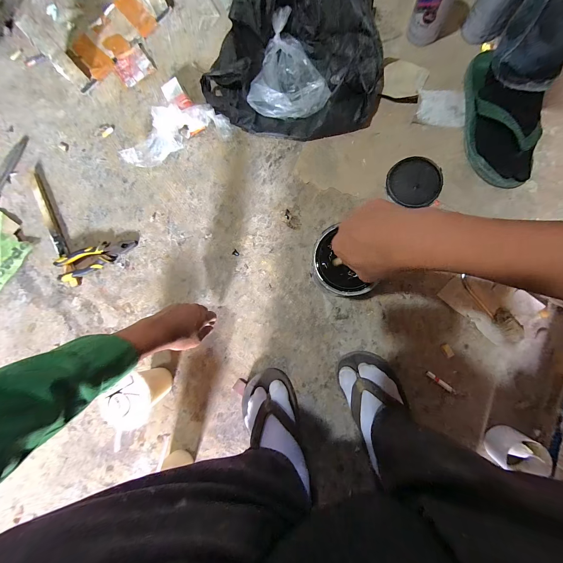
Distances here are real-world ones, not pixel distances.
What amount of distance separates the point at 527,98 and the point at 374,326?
475 millimetres

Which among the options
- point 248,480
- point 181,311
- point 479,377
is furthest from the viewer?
point 479,377

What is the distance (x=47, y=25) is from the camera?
63.3 cm

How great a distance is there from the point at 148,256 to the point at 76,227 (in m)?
0.186

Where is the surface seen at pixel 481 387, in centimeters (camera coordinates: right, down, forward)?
(36.1, 19.1, 45.2)

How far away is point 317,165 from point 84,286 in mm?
566

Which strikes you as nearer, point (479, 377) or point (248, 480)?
point (248, 480)

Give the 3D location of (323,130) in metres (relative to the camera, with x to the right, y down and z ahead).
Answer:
(0.082, -0.299, 0.497)

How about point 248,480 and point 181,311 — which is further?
point 181,311

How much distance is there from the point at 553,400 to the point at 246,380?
0.529 metres

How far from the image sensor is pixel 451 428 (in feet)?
1.453

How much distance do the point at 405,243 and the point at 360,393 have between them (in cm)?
31.9

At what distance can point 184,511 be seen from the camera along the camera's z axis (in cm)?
21.3

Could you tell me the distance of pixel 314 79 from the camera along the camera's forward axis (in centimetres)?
52.3

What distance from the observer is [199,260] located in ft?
1.741

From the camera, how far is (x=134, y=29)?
58.9 cm

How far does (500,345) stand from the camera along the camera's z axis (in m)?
0.459

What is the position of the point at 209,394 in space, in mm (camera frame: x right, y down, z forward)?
(-144, 225, 502)

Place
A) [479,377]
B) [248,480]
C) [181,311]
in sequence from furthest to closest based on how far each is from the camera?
[479,377] → [181,311] → [248,480]

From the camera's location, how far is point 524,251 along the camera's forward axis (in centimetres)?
17.1

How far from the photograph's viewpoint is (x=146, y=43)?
59.0 cm

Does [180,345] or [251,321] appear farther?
[251,321]

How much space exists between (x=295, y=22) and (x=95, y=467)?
1014 mm
